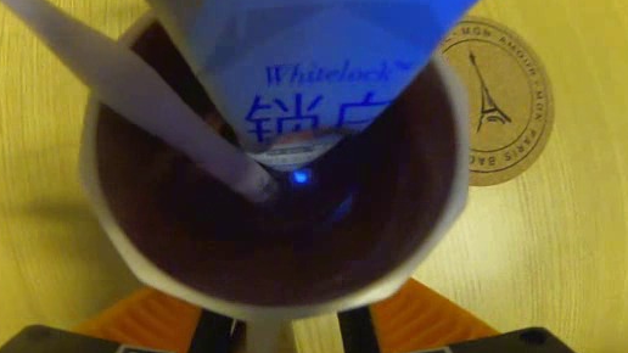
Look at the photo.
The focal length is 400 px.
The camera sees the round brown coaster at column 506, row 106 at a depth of 17.7 centimetres.
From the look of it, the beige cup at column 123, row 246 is 6.8 centimetres from the camera.
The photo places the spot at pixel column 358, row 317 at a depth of 11.1 centimetres.
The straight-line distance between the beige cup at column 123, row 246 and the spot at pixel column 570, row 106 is 22.2 centimetres.
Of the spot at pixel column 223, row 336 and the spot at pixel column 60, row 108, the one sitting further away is the spot at pixel column 60, row 108.
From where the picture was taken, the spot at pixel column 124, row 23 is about 15.8 centimetres away.
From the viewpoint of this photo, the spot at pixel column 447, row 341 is 9.3 centimetres away.
